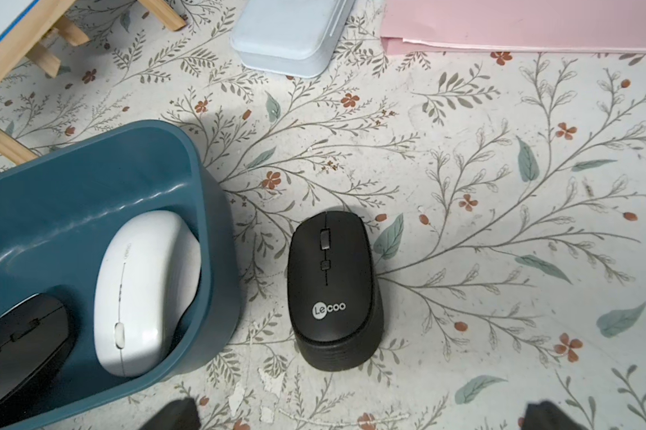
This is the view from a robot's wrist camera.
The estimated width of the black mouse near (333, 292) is 5.8cm.
